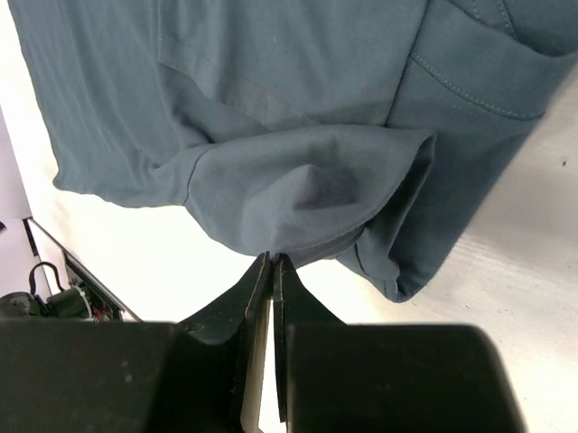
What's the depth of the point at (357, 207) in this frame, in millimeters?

168

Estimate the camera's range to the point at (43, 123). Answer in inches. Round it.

21

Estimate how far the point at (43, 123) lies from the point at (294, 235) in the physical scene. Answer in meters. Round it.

0.55

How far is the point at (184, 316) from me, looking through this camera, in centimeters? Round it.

41

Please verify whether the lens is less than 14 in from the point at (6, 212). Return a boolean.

False

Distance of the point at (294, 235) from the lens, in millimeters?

154

